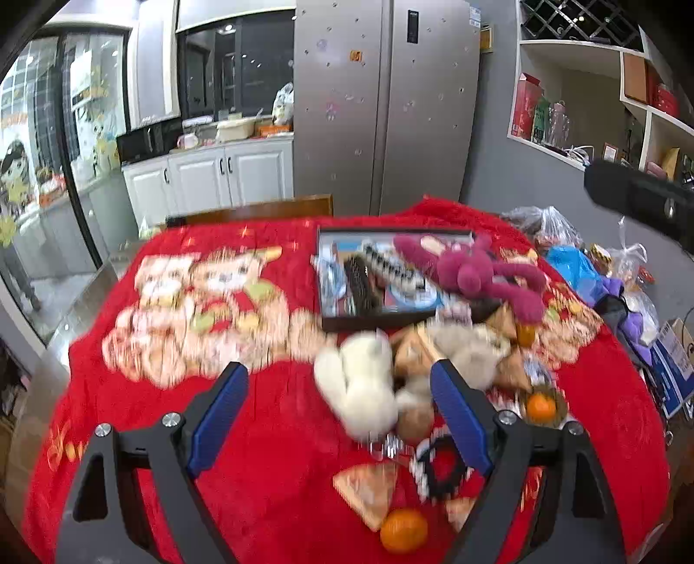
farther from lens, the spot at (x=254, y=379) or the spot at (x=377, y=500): spot at (x=254, y=379)
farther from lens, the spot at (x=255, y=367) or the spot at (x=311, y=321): spot at (x=311, y=321)
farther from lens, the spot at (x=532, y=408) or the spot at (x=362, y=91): spot at (x=362, y=91)
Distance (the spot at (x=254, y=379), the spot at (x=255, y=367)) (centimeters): 1.8
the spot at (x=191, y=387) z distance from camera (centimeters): 25.7
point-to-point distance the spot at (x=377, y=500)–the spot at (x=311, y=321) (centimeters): 22.9
